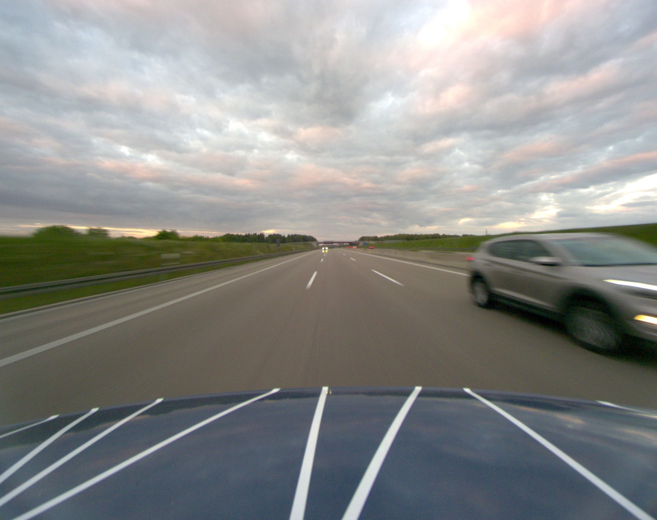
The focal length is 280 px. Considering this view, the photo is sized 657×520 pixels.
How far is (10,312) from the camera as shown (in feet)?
25.0

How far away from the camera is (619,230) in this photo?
31.7m

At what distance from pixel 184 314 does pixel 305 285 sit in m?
5.31

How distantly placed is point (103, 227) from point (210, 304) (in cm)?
7546

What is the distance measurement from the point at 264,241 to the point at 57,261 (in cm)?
4271

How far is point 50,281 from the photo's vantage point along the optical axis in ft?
37.5

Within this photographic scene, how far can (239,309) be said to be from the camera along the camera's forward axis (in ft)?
24.9

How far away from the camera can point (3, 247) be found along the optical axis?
11.3 metres

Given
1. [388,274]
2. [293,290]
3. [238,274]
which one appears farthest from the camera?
[238,274]

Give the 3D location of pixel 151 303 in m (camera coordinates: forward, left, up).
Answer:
(8.82, 5.67, -1.39)

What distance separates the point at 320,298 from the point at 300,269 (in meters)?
11.4

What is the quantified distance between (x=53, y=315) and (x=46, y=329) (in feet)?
6.49

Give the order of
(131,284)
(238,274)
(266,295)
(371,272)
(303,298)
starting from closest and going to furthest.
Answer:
(303,298)
(266,295)
(131,284)
(371,272)
(238,274)

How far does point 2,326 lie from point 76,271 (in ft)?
23.2

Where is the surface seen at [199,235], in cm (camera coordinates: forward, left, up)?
(7405, 3515, 671)

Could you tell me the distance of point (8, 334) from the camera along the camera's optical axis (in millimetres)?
5910

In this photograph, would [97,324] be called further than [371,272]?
No

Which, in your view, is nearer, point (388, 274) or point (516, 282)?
point (516, 282)

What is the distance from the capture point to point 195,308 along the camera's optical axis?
8.09 meters

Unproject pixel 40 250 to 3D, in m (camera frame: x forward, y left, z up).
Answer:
(12.24, 12.97, 0.42)

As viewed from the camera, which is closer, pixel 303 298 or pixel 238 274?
pixel 303 298

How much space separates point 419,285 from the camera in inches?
426

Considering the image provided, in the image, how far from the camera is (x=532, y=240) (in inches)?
1693
